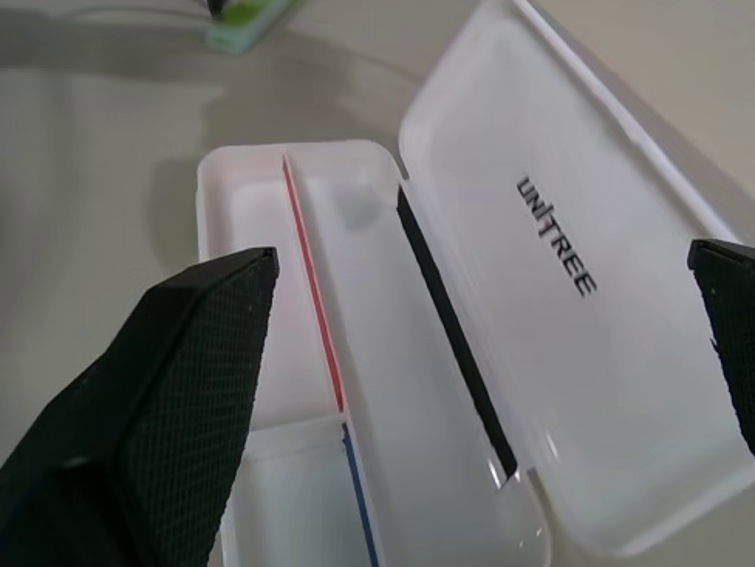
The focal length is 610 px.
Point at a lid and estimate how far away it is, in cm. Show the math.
Location: (560, 220)
Opposite edges: (484, 3), (694, 517)
Size in the image = √((694 − 484)² + (517 − 3)²) = 555 px
True size ≈ 19.7 cm
Distance = focal length × true size / size in the image = 610 × 19.7 / 555 = 21.7 cm
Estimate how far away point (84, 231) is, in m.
0.24
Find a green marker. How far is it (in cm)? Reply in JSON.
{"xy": [248, 19], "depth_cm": 36.5}
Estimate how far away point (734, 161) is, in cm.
38.8
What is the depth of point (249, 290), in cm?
9.0
